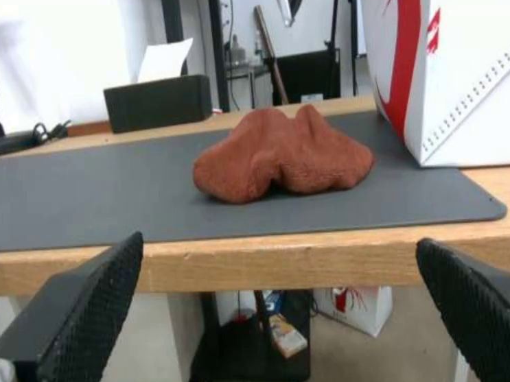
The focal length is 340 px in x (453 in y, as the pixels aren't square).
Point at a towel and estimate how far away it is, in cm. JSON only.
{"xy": [283, 155], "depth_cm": 25.4}
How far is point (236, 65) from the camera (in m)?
1.866
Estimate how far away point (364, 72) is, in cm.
253.3
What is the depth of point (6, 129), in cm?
95.9
